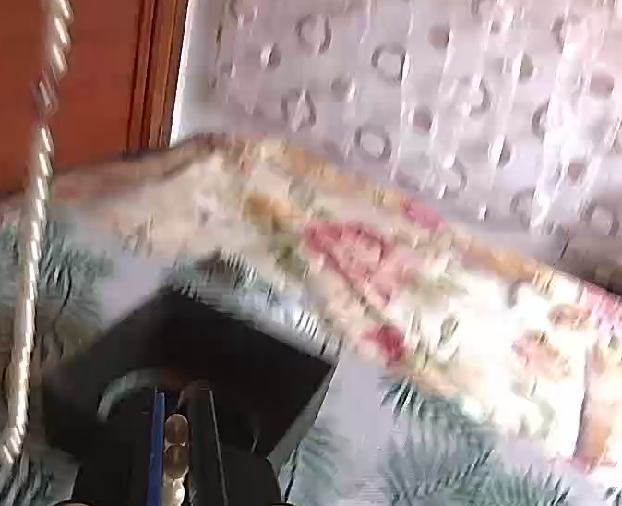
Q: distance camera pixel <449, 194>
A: 2.15 m.
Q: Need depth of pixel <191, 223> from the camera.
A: 1.12 m.
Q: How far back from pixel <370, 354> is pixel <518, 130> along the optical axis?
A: 1.03 m.
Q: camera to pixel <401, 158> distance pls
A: 2.17 m.
